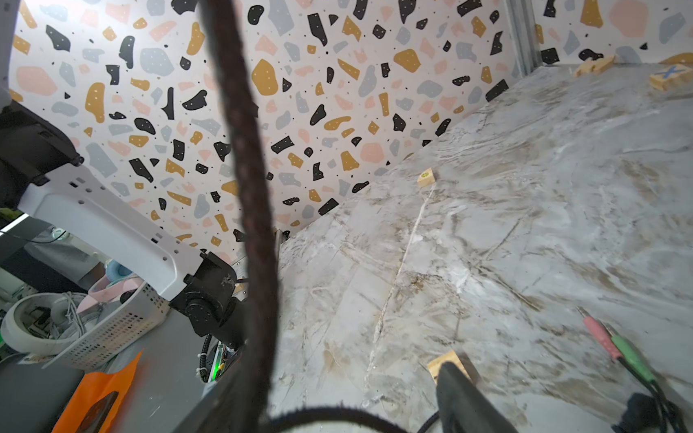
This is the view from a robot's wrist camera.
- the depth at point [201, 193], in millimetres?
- 681 mm
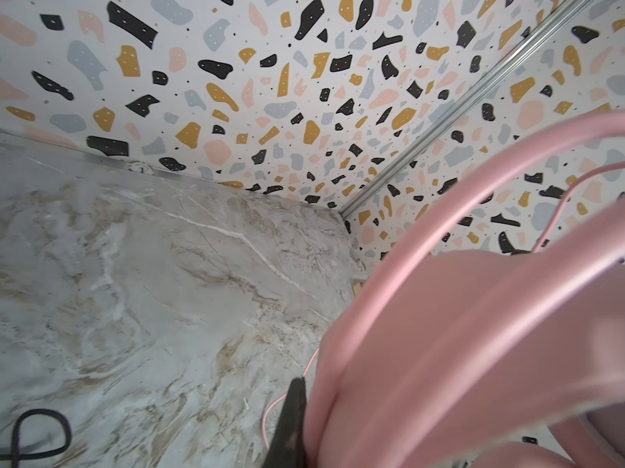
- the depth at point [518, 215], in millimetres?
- 634 mm
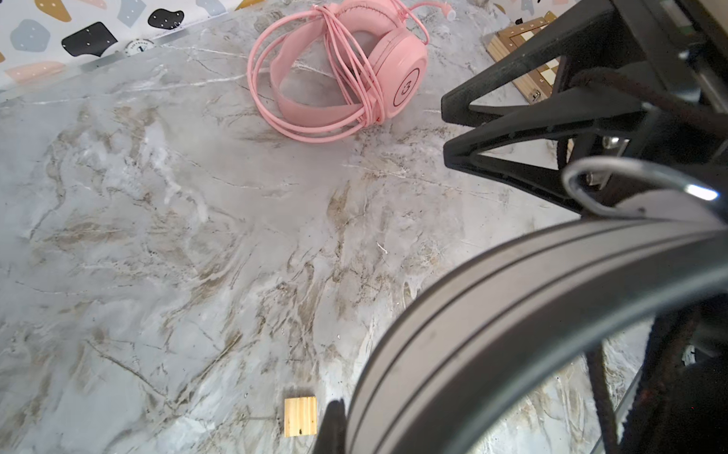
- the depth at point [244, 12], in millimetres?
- 499 mm
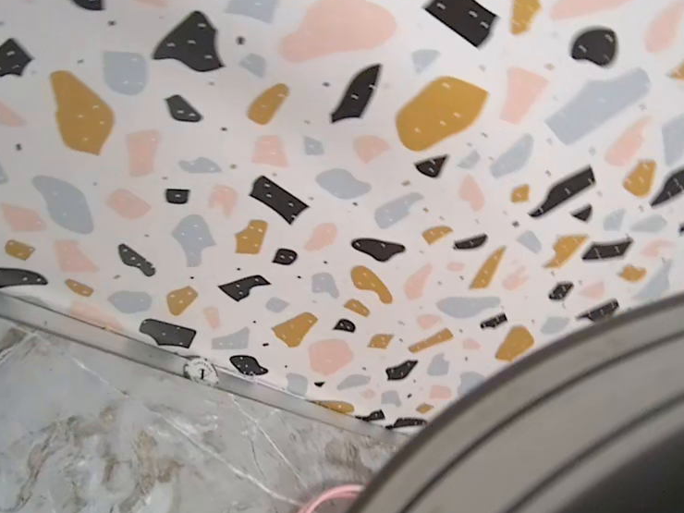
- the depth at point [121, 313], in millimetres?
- 579 mm
